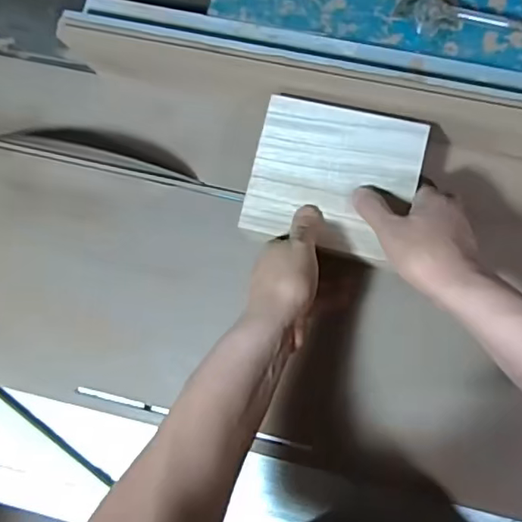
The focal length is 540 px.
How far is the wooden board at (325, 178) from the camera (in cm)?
52.1
